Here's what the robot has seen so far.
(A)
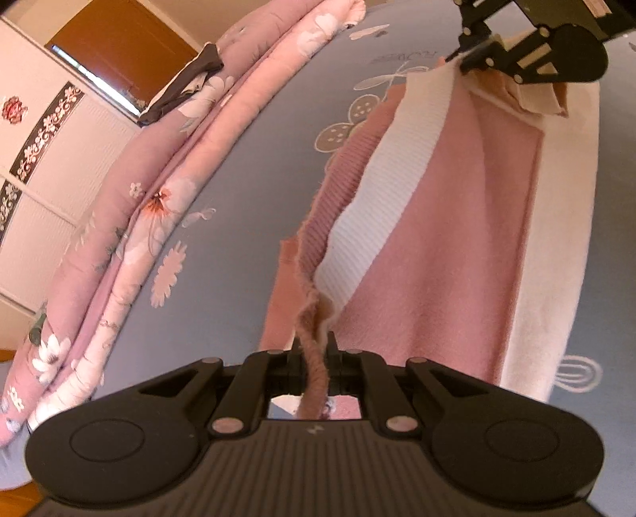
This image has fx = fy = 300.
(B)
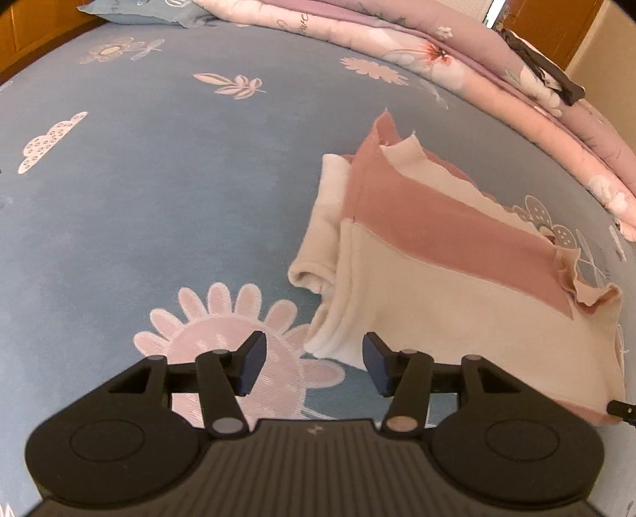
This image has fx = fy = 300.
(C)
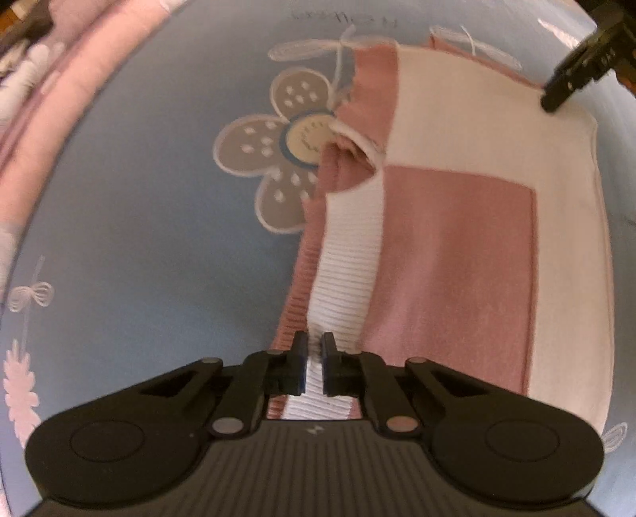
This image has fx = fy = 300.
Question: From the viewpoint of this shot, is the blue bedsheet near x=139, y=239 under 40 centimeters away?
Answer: yes

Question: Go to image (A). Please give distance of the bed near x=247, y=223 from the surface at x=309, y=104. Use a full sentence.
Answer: The straight-line distance between the bed near x=247, y=223 and the surface at x=309, y=104 is 24.9 centimeters.

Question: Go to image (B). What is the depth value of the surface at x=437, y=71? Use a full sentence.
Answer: The distance between the lens and the surface at x=437, y=71 is 52.4 centimeters.

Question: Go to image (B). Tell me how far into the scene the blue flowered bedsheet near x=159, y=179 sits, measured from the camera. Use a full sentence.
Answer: The camera depth at the blue flowered bedsheet near x=159, y=179 is 24.7 centimeters.

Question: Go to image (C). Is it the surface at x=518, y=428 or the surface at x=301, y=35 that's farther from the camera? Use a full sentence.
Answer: Between the surface at x=518, y=428 and the surface at x=301, y=35, the greater distance from the camera belongs to the surface at x=301, y=35.

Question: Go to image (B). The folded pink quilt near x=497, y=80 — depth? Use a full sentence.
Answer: From where the picture was taken, the folded pink quilt near x=497, y=80 is about 48.7 centimeters away.

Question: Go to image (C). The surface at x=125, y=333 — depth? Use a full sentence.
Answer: The distance between the lens and the surface at x=125, y=333 is 19.6 centimeters.

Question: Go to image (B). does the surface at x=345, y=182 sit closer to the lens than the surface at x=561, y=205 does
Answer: yes

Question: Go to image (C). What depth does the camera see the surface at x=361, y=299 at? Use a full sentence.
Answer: The distance between the lens and the surface at x=361, y=299 is 15.3 centimeters.

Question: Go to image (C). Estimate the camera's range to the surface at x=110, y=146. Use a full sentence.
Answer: The distance from the camera to the surface at x=110, y=146 comes out to 26.0 centimeters.

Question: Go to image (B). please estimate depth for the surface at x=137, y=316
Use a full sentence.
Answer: The distance between the lens and the surface at x=137, y=316 is 18.1 centimeters.

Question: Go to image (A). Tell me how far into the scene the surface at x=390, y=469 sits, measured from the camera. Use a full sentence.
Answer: Seen from the camera, the surface at x=390, y=469 lies at a depth of 4.4 centimeters.

